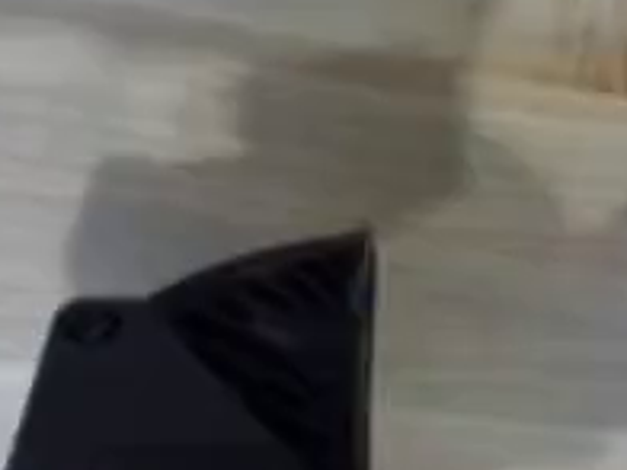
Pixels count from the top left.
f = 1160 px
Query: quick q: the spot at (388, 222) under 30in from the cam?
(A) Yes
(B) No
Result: (A) Yes
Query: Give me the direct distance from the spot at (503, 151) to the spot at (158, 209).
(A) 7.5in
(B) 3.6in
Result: (B) 3.6in
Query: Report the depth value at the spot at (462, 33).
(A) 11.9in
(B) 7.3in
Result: (A) 11.9in
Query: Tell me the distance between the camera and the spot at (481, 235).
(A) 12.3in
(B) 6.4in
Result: (A) 12.3in
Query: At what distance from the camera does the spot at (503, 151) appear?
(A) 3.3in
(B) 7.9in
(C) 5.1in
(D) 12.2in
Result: (D) 12.2in
